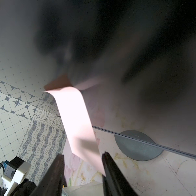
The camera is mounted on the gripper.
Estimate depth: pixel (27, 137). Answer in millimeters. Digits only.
600
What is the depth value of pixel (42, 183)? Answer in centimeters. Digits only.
5.9
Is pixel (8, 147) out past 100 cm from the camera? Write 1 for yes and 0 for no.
0
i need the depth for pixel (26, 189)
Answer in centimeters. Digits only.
26.3
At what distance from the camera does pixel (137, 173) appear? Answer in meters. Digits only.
0.389
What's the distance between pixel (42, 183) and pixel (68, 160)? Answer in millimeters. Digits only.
670
